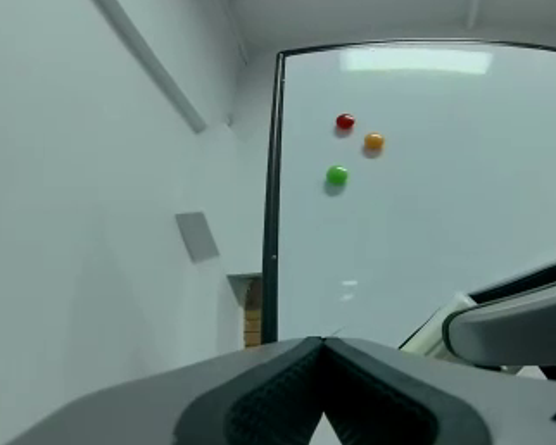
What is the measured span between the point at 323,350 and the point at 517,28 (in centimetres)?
260.7

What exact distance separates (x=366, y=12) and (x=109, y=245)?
200.8 centimetres

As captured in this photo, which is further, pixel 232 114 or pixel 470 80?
pixel 232 114

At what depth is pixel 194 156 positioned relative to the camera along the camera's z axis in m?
1.248

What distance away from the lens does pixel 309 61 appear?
0.470 m

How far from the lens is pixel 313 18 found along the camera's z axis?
152.4cm

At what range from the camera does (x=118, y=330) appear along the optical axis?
0.735 meters

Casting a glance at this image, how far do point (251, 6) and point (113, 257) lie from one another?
1758 mm

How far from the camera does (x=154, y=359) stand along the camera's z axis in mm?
838

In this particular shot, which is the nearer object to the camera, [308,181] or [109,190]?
[308,181]

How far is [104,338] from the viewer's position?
26.82 inches

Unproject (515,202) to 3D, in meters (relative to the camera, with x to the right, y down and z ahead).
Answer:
(0.311, -0.024, 0.259)

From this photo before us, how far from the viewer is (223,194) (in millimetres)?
1194

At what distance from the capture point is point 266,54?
173.8 centimetres

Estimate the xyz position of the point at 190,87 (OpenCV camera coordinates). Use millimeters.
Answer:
(-436, -647, 1165)

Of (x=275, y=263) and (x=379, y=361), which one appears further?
(x=275, y=263)

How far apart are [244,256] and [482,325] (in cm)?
109.6

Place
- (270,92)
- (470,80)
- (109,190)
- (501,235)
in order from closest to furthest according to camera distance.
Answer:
(501,235) < (470,80) < (109,190) < (270,92)

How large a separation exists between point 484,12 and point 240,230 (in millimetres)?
2284

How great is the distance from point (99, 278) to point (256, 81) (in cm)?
148.1

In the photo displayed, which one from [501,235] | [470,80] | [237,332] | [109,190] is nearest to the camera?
[501,235]

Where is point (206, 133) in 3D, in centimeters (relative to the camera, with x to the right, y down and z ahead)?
(-37.5, -45.2, 129.6)

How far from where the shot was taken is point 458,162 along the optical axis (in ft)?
0.995
